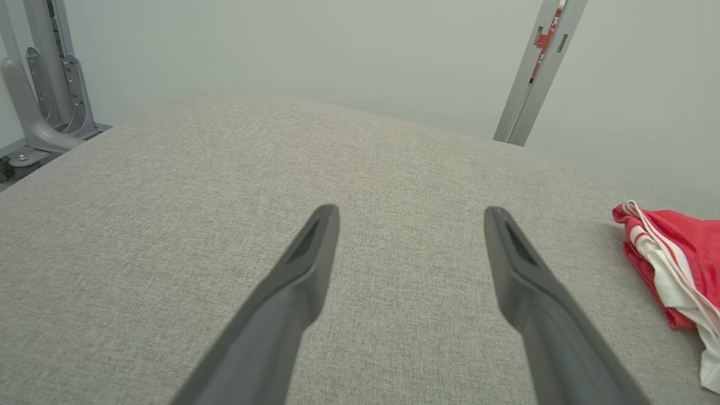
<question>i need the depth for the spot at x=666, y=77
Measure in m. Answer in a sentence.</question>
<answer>I'd estimate 0.666 m.</answer>
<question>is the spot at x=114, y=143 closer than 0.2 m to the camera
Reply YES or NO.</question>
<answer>NO</answer>
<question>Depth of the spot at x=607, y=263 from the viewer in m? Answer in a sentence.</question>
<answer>That's 0.284 m.</answer>
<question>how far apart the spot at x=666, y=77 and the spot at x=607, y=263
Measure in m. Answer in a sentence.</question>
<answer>It's about 0.652 m.</answer>
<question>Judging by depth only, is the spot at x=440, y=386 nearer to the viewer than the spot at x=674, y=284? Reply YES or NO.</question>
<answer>YES</answer>
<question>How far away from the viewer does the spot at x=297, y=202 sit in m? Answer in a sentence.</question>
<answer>It's 0.301 m away.</answer>
